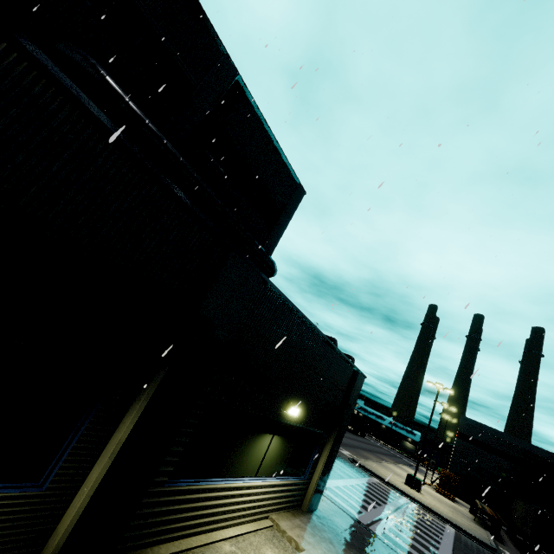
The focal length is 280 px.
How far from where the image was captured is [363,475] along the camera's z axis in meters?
21.6

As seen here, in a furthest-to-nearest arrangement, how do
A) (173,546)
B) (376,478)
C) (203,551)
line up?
(376,478)
(203,551)
(173,546)

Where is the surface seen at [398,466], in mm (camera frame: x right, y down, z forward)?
(17755, 27611, 40438)

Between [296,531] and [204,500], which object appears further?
[296,531]

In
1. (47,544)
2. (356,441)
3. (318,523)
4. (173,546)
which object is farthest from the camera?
(356,441)

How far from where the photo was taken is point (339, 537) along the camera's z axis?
8641 millimetres

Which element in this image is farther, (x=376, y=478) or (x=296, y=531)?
(x=376, y=478)

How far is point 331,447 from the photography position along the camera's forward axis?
979cm

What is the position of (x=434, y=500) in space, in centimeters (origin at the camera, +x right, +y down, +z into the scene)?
(1487, 2107, 2608)

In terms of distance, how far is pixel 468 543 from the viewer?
17797mm

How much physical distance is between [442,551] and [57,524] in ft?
58.3

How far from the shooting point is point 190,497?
5.32 m

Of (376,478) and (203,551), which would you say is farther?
(376,478)

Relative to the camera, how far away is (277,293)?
590 centimetres

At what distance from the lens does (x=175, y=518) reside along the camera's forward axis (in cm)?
512

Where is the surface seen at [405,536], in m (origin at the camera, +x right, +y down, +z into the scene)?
(5.95, 12.00, 12.82)

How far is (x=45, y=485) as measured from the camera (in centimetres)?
347

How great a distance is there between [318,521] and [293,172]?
17136mm

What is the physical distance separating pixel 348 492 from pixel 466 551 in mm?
7665

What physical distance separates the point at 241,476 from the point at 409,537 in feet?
38.8

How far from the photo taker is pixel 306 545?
720 cm

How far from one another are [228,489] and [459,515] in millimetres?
30660

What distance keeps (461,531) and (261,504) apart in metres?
21.9
